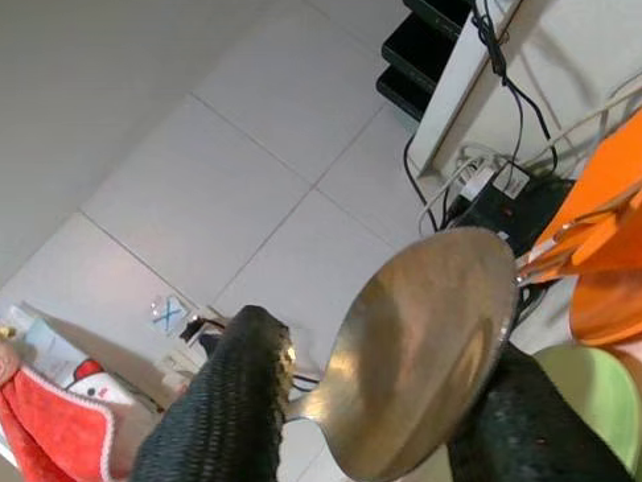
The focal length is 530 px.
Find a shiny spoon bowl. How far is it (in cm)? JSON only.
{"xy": [426, 329], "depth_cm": 9.5}
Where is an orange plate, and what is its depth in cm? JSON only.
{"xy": [616, 304], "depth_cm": 33.9}
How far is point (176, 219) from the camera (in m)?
0.885
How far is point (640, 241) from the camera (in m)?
0.280
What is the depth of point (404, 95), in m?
0.809
